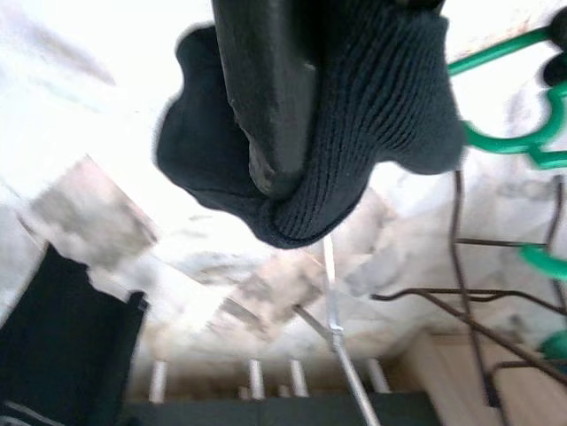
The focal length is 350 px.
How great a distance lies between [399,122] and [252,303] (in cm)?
125.6

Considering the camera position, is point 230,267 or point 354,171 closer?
point 354,171

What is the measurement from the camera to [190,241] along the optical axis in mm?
1047

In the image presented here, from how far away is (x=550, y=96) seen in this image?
0.532 ft

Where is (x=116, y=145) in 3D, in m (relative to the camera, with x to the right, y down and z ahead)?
(-0.399, -0.174, 0.840)

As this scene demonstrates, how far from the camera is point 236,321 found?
4.345 ft

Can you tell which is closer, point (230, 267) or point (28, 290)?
point (28, 290)

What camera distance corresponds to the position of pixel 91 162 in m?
0.86

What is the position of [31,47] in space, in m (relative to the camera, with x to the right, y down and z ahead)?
(-0.498, -0.338, 0.696)

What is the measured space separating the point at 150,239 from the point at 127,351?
11.94 inches

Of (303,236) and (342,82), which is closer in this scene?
(342,82)

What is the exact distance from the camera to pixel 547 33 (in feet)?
0.54

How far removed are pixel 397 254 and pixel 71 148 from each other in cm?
102.2

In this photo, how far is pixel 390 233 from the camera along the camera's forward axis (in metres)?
1.16

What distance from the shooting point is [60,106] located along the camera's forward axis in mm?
769

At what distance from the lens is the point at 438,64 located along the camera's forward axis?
6.5 centimetres

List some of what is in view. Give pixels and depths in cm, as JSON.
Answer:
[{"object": "knit cloth", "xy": [381, 89], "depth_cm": 6.3}]

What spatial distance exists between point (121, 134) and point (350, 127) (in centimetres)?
87.6
